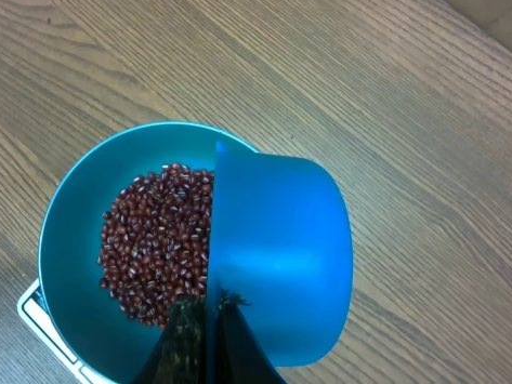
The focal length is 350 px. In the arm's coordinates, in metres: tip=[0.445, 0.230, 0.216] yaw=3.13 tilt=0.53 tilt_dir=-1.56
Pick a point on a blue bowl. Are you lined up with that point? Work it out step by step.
Blue bowl: pixel (63, 254)
Spot straight below the gripper: (219, 252)
Gap right in the image ≈ -0.106 m
Gap up in the image ≈ 0.003 m
Image right, in the arm's axes = (cos(yaw), sin(yaw)) = (cos(3.13), sin(3.13)) = (-1.000, 0.012)
Image up, in the arm's axes = (-sin(yaw), cos(yaw)) = (-0.012, -1.000)
Move = gap right × image right + gap up × image up = -0.106 × (-1.000, 0.012) + 0.003 × (-0.012, -1.000) = (0.106, -0.004) m
New position = tip + move = (0.445, 0.230) + (0.106, -0.004) = (0.551, 0.226) m
Distance to move = √(0.106² + (-0.004)²) = 0.106 m
Lined up (within 0.02 m)? 0.106 ≥ 0.02, so no
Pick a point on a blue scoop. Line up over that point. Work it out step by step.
Blue scoop: pixel (279, 254)
Spot straight below the gripper: (219, 252)
Gap right in the image ≈ 0.016 m
Gap up in the image ≈ 0.017 m
Image right, in the arm's axes = (cos(yaw), sin(yaw)) = (cos(3.13), sin(3.13)) = (-1.000, 0.012)
Image up, in the arm's axes = (-sin(yaw), cos(yaw)) = (-0.012, -1.000)
Move = gap right × image right + gap up × image up = 0.016 × (-1.000, 0.012) + 0.017 × (-0.012, -1.000) = (-0.016, -0.017) m
New position = tip + move = (0.445, 0.230) + (-0.016, -0.017) = (0.429, 0.213) m
Distance to move = √((-0.016)² + (-0.017)²) = 0.023 m
Already lined up (within 0.02 m)? 0.023 ≥ 0.02, so no
